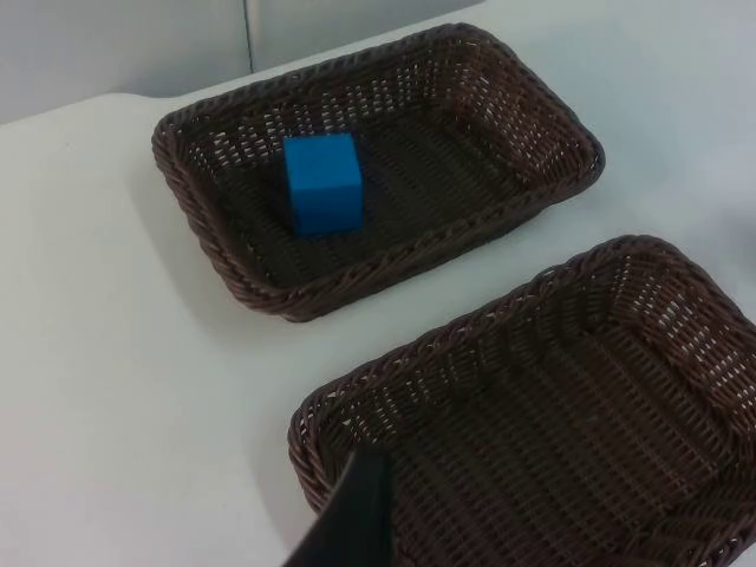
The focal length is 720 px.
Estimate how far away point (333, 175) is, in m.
0.50
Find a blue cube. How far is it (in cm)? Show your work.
Pixel: (324, 182)
Opposite edges: (318, 134), (331, 233)
Size in pixels = √((331 − 318)² + (233 − 134)²) = 100 px
Physical size ≈ 7.1 cm
Distance from the camera = focal length × physical size ÷ size in pixels = 720 × 7.1 ÷ 100 = 51.1 cm
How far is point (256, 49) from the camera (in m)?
0.67
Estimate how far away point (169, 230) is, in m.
0.55
